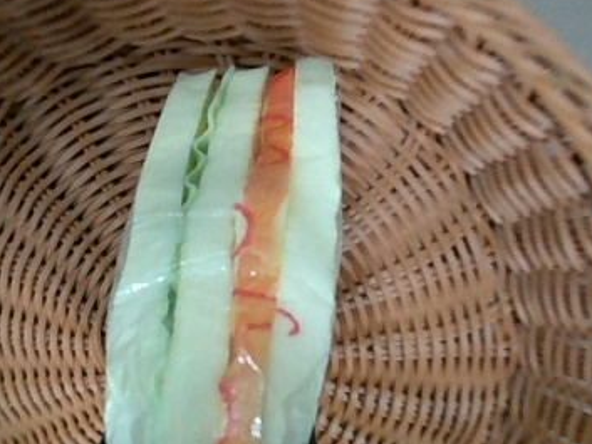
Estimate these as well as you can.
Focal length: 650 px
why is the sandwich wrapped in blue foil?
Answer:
It's not, the wrap is clear plastic
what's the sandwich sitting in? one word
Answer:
Basket
Find the distance between pixel (408, 426) and the camera. Tell me briefly.
Answer:
From the lens, pixel (408, 426) is about 23.7 cm away.
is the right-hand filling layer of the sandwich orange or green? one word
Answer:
Orange
Am I right that pixel (61, 377) is closer to the camera than the sandwich at (227, 317), or not? Answer yes or no.
Answer:
No.
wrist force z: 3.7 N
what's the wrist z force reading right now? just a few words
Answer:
3.7 N
